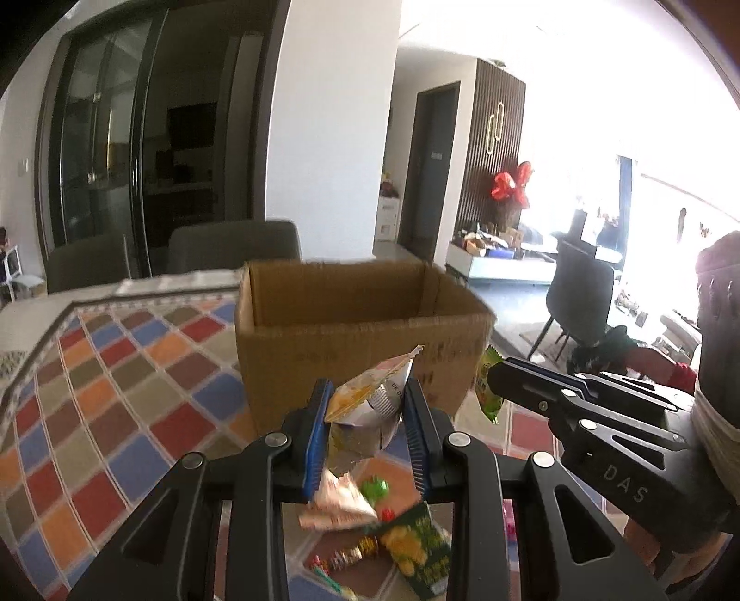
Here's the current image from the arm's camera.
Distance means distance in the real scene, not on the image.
Report the point-to-point distance between the spot at pixel x=238, y=230 and the spot at pixel x=437, y=180. Tell me briefly. It's about 2847 millimeters.
How far is the spot at pixel x=252, y=206 from me, looking through this camera? Tell me briefly. Around 1269 millimeters.
So which is further, the spot at pixel x=429, y=438 or the spot at pixel x=566, y=227? Tell me briefly. The spot at pixel x=566, y=227 is further away.
Find out if the spot at pixel x=238, y=230 is farther than 300 millimeters from the camera Yes.
i need the depth for the spot at pixel x=437, y=180
Tell me briefly. It's about 2928 millimeters away.
How far from the camera would you say the spot at pixel x=255, y=348 is? Tell me briefly. That's 186 millimeters.
Camera distance of the spot at pixel x=487, y=307? Tell me briefly. The camera is 267 millimeters from the spot at pixel x=487, y=307.
